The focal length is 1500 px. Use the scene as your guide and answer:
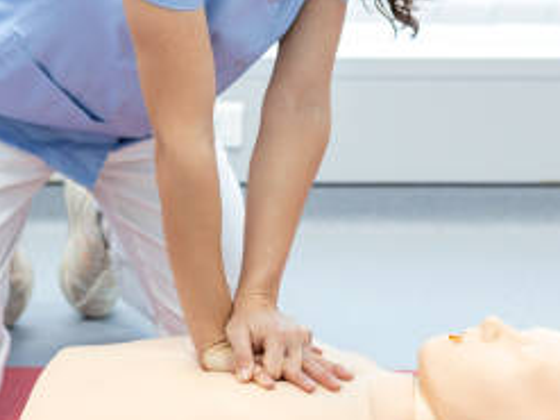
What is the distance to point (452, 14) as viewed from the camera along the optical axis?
2.74m

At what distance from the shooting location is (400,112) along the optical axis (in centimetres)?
274

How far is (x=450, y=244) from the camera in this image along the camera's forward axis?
2.67 metres

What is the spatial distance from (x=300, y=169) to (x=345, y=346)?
1.85 feet

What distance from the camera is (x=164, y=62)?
1407 mm

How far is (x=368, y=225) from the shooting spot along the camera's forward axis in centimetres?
276

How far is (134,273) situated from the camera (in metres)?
1.96

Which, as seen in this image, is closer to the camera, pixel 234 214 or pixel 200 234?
pixel 200 234

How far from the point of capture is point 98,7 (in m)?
1.61

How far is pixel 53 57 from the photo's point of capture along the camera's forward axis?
1.65 m

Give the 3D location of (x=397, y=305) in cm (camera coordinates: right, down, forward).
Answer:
(18, 14, 231)

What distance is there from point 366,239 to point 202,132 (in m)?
1.29

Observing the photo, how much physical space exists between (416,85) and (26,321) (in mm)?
899

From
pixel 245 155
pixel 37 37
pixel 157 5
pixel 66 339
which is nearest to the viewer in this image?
pixel 157 5

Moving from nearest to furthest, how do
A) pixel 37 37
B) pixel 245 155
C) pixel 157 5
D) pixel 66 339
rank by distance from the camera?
pixel 157 5
pixel 37 37
pixel 66 339
pixel 245 155

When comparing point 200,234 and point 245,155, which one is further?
point 245,155

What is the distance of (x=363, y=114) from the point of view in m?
2.74

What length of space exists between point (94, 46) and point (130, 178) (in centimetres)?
24

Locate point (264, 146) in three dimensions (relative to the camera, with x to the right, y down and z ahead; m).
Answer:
(-0.02, -0.07, 1.62)

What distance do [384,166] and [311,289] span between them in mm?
444

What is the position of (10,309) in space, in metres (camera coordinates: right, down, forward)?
(-0.38, 0.14, 2.14)

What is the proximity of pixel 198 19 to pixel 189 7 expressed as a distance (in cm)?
1

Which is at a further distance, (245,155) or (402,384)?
(245,155)
